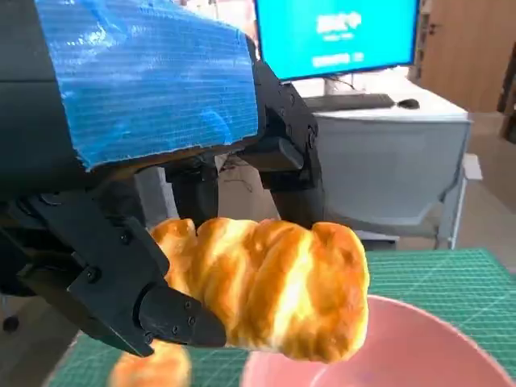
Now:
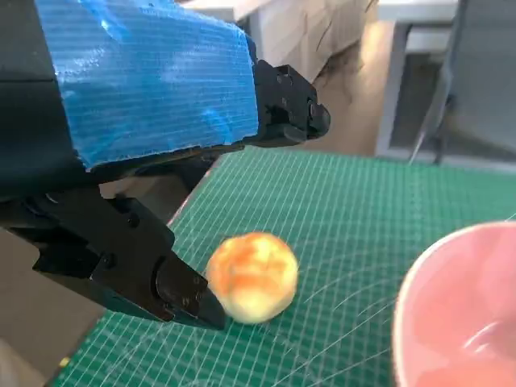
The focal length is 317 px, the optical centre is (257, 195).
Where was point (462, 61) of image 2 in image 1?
[321, 163]
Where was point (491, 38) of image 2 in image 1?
[335, 147]
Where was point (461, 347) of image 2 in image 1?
out of view
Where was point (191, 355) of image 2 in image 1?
out of view
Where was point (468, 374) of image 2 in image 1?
out of view
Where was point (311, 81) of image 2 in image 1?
hidden
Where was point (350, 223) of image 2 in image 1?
hidden
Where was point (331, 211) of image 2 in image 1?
hidden
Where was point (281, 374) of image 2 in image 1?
out of view
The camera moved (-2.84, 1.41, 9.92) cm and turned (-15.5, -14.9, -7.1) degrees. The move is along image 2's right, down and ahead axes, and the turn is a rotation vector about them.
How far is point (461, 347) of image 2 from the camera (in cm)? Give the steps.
Match in image 1: out of view, so can't triangulate
Depth: about 21.3 cm
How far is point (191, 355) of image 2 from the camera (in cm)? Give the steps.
Match in image 1: out of view, so can't triangulate
Depth: about 24.8 cm
